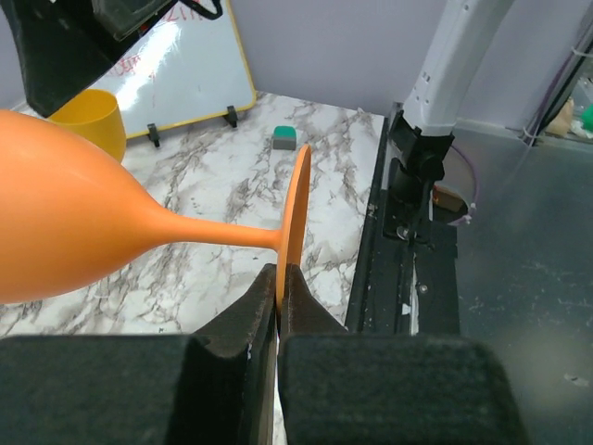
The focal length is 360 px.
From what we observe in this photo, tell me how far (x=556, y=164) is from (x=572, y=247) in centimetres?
23.3

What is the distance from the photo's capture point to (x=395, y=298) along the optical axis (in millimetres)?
489

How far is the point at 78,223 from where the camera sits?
127 mm

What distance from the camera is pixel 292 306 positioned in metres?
0.097

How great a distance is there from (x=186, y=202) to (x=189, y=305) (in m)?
0.187

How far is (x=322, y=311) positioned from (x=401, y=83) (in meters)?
0.805

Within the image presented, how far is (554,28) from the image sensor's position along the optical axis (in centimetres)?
63.9

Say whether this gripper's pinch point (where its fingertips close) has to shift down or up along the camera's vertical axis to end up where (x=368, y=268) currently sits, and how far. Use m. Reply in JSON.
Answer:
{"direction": "down", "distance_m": 0.040}

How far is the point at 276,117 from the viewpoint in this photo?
76.4cm

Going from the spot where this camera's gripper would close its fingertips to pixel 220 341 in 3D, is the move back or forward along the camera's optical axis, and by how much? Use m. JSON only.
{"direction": "back", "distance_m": 0.076}

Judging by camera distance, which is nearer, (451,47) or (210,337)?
(210,337)

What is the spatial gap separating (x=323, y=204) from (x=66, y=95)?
0.415m

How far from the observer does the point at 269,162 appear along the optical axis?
2.167 ft

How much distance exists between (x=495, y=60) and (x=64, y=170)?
80.0 centimetres

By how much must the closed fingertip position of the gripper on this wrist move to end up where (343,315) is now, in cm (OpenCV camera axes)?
(6.3, 9.5, 31.6)

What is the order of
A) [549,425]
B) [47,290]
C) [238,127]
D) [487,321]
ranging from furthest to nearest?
[238,127], [487,321], [549,425], [47,290]

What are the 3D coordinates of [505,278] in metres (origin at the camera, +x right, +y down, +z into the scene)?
(0.298, 0.075, 0.522)

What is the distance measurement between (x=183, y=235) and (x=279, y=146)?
56.7 cm

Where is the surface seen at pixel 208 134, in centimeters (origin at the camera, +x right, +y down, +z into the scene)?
(-17.8, -17.9, 70.4)

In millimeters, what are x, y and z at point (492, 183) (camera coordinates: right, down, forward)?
(356, -81, 666)

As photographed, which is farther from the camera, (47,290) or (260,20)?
(260,20)

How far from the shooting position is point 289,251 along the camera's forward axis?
0.445 ft

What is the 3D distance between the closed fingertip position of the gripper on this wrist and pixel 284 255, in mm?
28

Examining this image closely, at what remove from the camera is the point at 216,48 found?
0.683m

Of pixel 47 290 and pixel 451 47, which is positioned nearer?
pixel 47 290

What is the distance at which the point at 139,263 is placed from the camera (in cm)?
49.3

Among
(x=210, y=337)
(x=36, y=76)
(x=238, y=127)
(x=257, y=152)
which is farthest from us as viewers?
(x=238, y=127)
